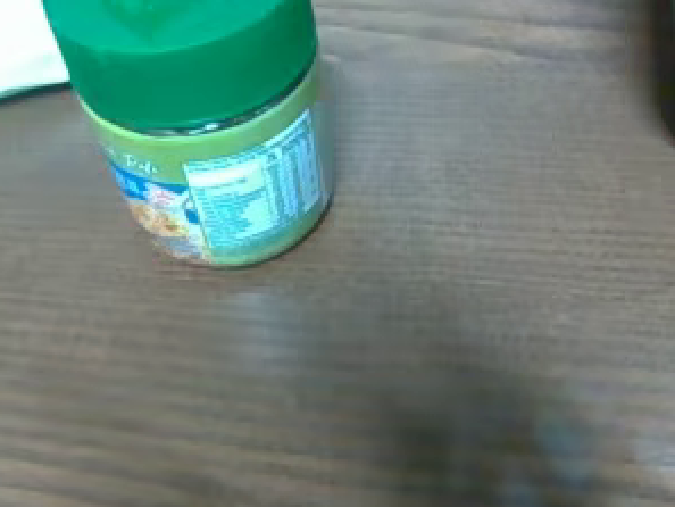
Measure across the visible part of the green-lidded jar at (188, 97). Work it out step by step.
True size: about 6.2 cm
Endpoints: (87, 109), (319, 82)
Size in the image = sqrt((319 - 87)^2 + (109 - 82)^2) = 234 px
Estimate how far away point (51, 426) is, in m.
0.212
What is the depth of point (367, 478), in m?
0.197
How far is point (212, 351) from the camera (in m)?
0.221
